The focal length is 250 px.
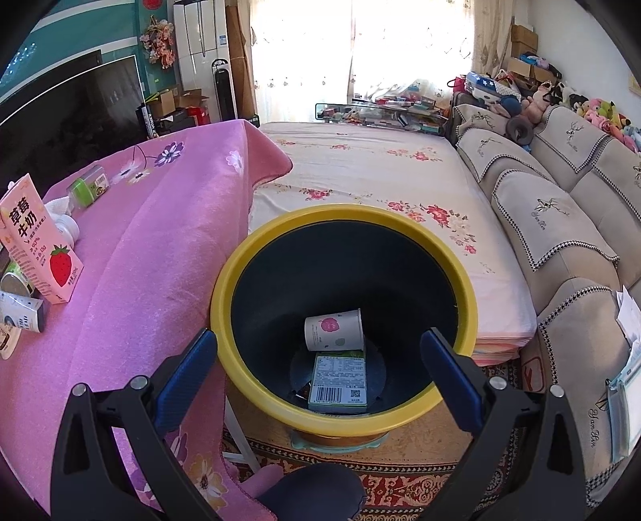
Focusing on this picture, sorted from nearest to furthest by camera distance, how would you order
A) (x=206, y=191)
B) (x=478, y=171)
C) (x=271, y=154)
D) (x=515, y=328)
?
1. (x=206, y=191)
2. (x=271, y=154)
3. (x=515, y=328)
4. (x=478, y=171)

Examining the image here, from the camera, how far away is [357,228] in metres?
0.273

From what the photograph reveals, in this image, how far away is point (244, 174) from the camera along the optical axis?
0.309 m

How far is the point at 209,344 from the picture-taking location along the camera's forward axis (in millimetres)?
98

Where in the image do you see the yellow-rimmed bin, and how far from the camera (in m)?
[257, 249], 0.242 m

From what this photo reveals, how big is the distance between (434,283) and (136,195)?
36.7 centimetres

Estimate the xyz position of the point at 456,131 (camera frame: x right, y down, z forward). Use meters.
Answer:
(1.128, -1.065, 1.569)

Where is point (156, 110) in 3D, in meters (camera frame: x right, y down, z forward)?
(-1.275, -1.188, 1.345)

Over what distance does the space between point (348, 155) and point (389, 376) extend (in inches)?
55.51

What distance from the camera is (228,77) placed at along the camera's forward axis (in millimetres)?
1639

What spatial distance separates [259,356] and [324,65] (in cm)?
267.2

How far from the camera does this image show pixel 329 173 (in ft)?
4.215

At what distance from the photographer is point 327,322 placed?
33.7 cm

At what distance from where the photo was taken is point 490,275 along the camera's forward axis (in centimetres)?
77.1

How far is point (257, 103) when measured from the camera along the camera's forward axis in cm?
224.6

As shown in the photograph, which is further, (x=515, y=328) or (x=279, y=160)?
(x=515, y=328)

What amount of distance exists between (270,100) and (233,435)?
2795 millimetres

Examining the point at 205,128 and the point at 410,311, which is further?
the point at 205,128
